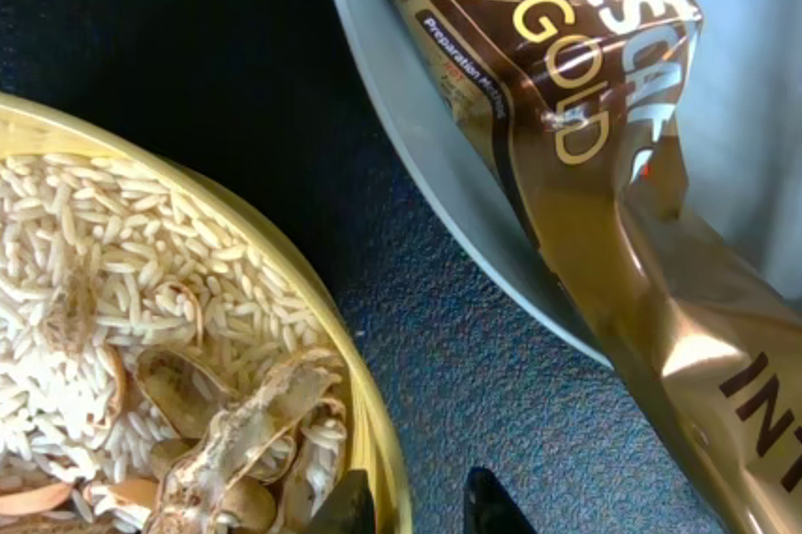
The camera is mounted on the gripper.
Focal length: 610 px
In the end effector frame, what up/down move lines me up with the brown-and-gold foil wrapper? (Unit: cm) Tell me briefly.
Looks like 6.7 cm up.
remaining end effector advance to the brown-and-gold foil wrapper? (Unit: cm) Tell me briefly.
2.3 cm from the fingertips.
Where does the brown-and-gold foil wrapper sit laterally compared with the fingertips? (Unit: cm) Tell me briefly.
Probably 1.9 cm to the right.
